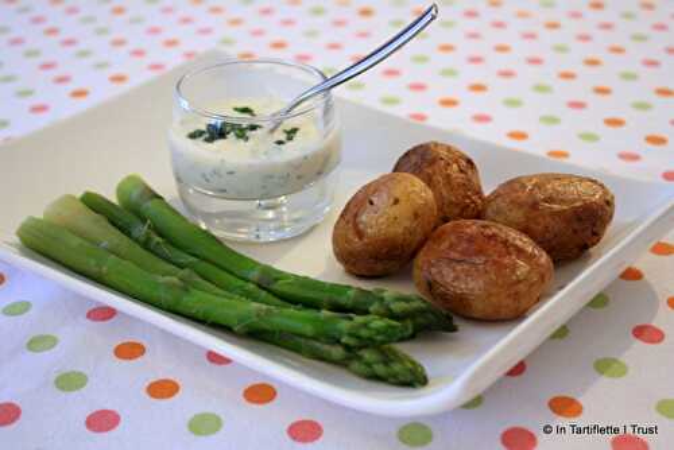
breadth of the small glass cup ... 7 cm.
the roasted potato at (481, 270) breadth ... 3 cm.
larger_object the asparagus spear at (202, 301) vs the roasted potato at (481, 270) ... The asparagus spear.
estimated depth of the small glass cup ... 53 cm.
